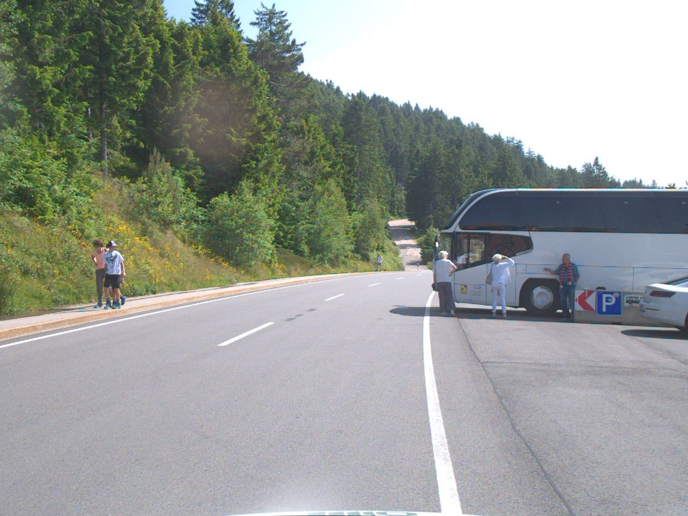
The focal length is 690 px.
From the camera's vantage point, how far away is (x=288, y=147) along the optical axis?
194 feet

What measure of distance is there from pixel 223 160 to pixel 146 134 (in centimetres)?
554

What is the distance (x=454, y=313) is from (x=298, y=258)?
3564cm

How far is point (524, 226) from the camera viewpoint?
62.8 ft

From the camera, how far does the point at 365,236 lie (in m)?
78.2

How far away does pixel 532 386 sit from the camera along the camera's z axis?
8445 millimetres

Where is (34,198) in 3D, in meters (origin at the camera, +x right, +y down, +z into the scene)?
(-10.04, -1.84, 22.23)

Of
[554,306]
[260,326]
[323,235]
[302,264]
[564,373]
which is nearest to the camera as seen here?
[564,373]

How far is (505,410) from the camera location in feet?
23.4

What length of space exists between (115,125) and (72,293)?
21.4 metres

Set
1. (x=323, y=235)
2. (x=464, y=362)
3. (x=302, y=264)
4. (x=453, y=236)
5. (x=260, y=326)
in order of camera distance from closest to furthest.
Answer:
(x=464, y=362) < (x=260, y=326) < (x=453, y=236) < (x=302, y=264) < (x=323, y=235)

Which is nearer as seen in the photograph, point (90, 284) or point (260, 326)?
point (260, 326)

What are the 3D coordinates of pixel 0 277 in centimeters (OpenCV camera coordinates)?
(-799, 44, 1592)

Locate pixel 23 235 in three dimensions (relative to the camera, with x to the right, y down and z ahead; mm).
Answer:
(-9348, -611, 20033)

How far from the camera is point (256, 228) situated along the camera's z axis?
39.1m

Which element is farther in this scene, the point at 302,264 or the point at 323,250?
the point at 323,250

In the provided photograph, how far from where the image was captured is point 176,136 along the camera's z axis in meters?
42.1

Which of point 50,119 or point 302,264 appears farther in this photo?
point 302,264

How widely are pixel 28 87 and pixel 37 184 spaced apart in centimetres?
422

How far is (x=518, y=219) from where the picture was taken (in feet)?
63.4

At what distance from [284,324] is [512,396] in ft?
26.0

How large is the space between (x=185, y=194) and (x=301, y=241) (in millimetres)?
15232

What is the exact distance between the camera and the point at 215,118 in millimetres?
45479
